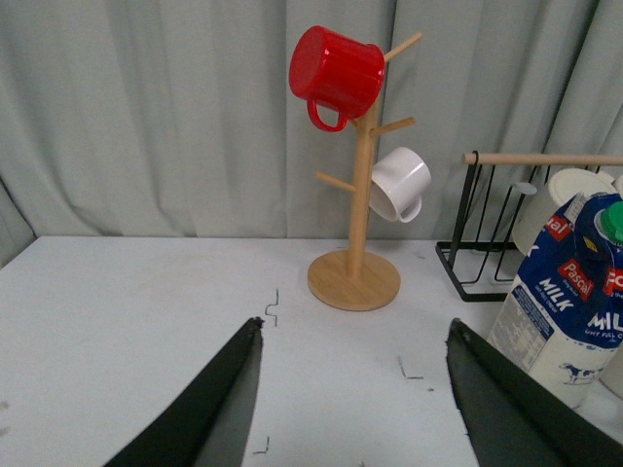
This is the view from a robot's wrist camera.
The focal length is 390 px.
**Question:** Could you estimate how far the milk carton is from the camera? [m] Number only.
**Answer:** 0.310

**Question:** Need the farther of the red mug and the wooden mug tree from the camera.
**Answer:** wooden mug tree

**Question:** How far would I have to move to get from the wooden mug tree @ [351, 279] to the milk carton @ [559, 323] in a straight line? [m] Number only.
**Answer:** 0.255

